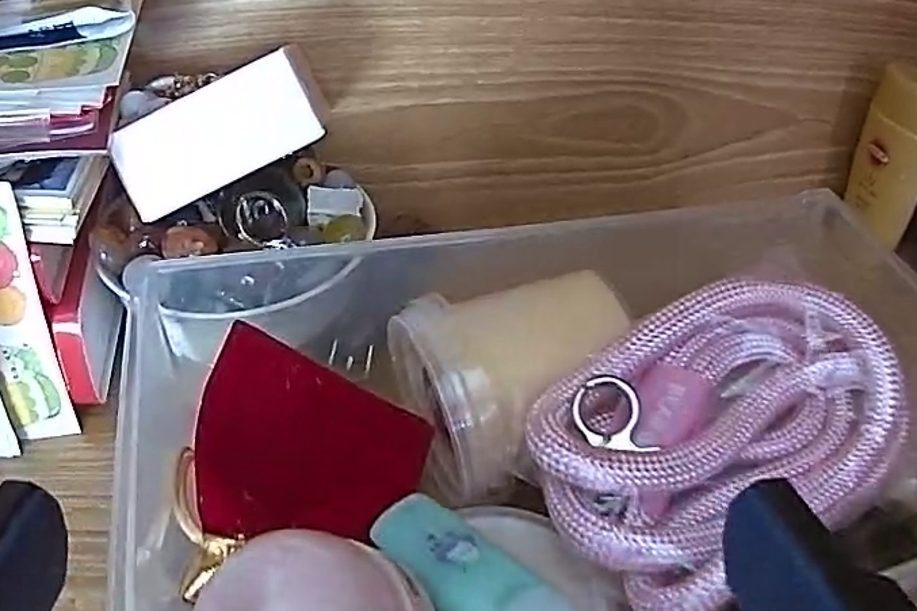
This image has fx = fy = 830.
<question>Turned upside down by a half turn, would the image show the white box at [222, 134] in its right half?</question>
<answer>yes</answer>
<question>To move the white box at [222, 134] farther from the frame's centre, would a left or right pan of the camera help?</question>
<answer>right</answer>
